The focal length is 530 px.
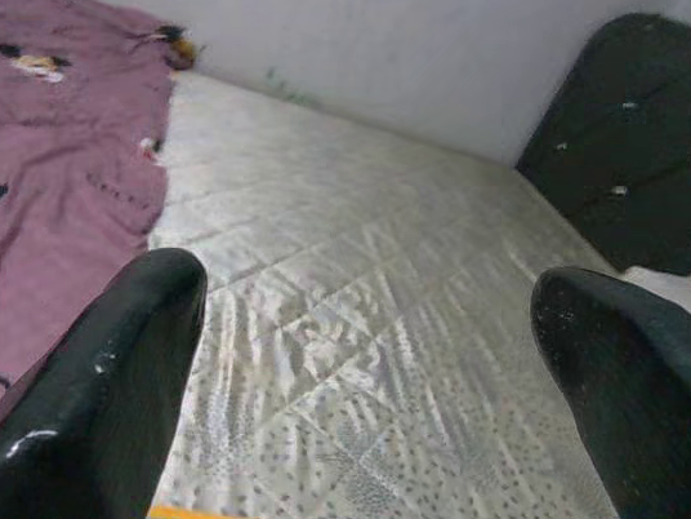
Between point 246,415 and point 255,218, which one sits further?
point 255,218

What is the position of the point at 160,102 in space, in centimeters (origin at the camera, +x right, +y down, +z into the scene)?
(-37.5, -31.8, 105.4)

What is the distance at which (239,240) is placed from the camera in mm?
795

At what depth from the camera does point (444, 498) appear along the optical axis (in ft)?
1.821

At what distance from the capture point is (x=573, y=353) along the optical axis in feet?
0.293

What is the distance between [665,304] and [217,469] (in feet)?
1.569

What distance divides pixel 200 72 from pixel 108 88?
380mm

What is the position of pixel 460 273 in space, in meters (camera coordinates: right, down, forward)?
(0.216, 0.025, 0.982)

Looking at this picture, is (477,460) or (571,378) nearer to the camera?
(571,378)

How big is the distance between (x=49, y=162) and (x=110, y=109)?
0.229 meters

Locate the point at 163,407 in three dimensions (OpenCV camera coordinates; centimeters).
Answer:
(-2.8, 2.3, 8.2)

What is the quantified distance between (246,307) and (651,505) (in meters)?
0.633

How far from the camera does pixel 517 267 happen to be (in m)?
1.098

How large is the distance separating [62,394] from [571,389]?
0.254 feet

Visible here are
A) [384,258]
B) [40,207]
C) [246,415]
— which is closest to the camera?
[246,415]

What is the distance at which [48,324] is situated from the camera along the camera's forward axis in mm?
511

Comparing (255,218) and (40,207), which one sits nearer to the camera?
(40,207)

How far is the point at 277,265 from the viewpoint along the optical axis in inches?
30.70

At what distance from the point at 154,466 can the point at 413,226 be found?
1.004 metres

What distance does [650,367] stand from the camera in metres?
0.071

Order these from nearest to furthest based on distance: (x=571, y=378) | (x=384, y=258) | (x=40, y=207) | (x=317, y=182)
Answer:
(x=571, y=378), (x=40, y=207), (x=384, y=258), (x=317, y=182)

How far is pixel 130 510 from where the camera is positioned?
7.2 centimetres

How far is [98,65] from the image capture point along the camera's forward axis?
1050 mm
